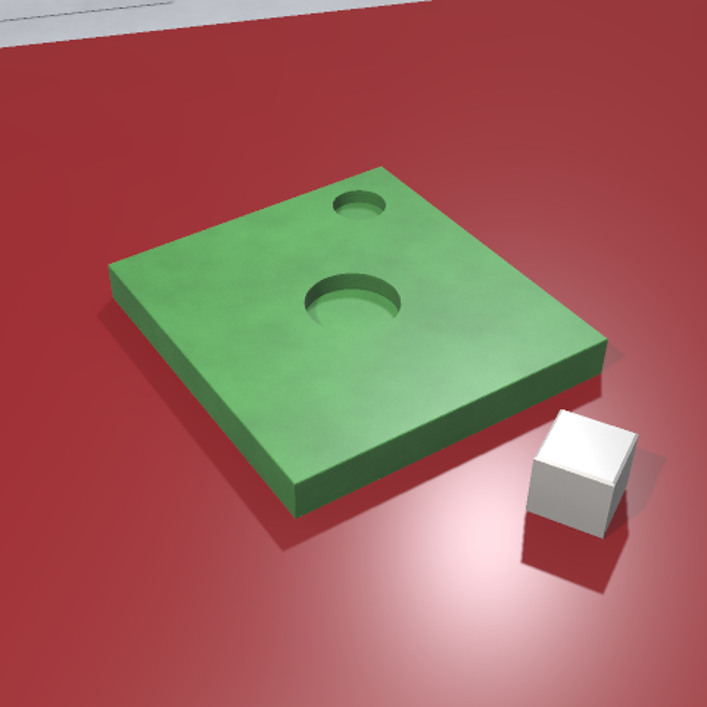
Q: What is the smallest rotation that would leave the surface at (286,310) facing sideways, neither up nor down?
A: 90°
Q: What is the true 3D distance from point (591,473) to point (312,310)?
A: 0.20 m
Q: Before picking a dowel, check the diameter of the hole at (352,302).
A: 0.05 m
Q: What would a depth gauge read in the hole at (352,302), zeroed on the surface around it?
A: 0.01 m
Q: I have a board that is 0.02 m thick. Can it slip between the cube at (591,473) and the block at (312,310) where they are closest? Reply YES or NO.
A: YES
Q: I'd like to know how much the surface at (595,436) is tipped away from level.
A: 0°
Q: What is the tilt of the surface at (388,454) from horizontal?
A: 90°
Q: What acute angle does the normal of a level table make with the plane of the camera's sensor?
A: 41°
